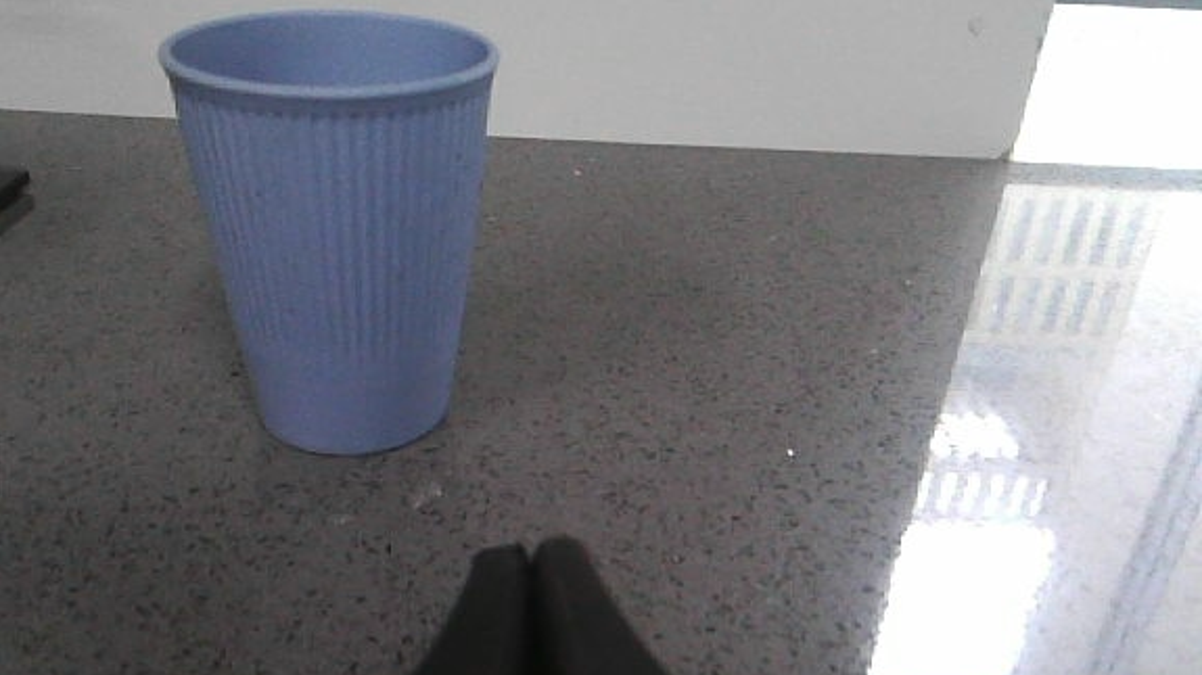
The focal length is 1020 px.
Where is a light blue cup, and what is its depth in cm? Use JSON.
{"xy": [327, 228], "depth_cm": 24.6}
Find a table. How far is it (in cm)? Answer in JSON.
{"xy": [743, 469], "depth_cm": 29.1}
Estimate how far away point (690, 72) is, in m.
0.53
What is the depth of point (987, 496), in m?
0.28
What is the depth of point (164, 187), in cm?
46.2
